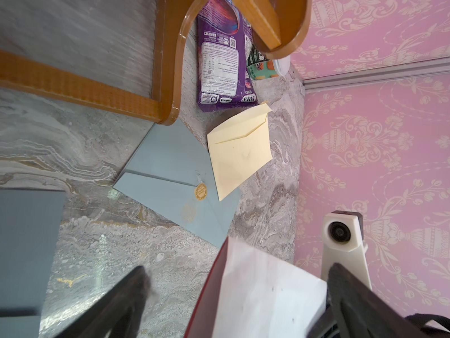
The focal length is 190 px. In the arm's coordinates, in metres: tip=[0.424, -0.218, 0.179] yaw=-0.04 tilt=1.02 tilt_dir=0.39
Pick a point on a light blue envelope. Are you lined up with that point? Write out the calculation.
Light blue envelope: at (165, 170)
Where the gripper would land if lowered straight down: (100, 210)
Error right in the image ≈ 0.072 m
Error up in the image ≈ 0.029 m
Image right, in the arm's axes = (cos(yaw), sin(yaw)) = (cos(-0.04), sin(-0.04)) = (0.999, -0.040)
Image up, in the arm's axes = (-sin(yaw), cos(yaw)) = (0.040, 0.999)
Move = error right × image right + error up × image up = 0.072 × (0.999, -0.040) + 0.029 × (0.040, 0.999) = (0.073, 0.026) m
Target = tip + move = (0.424, -0.218) + (0.073, 0.026) = (0.497, -0.192) m
Length of the move = √(0.073² + 0.026²) = 0.077 m
Lined up (within 0.02 m)? 0.077 ≥ 0.02, so no
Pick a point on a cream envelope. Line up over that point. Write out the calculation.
Cream envelope: at (238, 141)
Where the gripper would land if lowered straight down: (100, 210)
Error right in the image ≈ 0.235 m
Error up in the image ≈ 0.065 m
Image right, in the arm's axes = (cos(yaw), sin(yaw)) = (cos(-0.04), sin(-0.04)) = (0.999, -0.040)
Image up, in the arm's axes = (-sin(yaw), cos(yaw)) = (0.040, 0.999)
Move = error right × image right + error up × image up = 0.235 × (0.999, -0.040) + 0.065 × (0.040, 0.999) = (0.237, 0.056) m
Target = tip + move = (0.424, -0.218) + (0.237, 0.056) = (0.661, -0.162) m
Length of the move = √(0.237² + 0.056²) = 0.244 m
Lined up already (within 0.02 m)? 0.244 ≥ 0.02, so no
